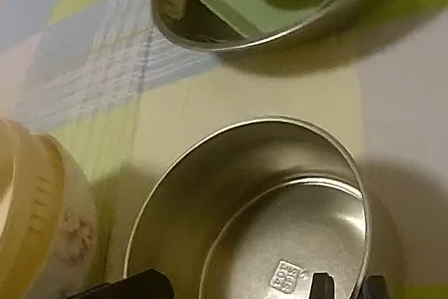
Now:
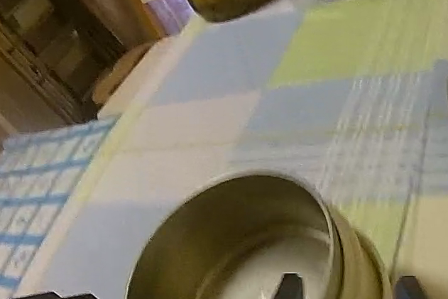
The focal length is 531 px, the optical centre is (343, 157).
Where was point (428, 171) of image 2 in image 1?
[150, 68]
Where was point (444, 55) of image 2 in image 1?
out of view
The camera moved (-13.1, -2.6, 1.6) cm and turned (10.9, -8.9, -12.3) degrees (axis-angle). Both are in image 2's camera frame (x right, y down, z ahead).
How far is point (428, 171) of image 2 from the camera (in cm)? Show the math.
In image 1: (150, 68)
Lens distortion: too large to triangulate
Depth ≈ 37.3 cm
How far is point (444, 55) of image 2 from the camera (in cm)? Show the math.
In image 1: out of view, so can't triangulate
Depth ≈ 46.2 cm
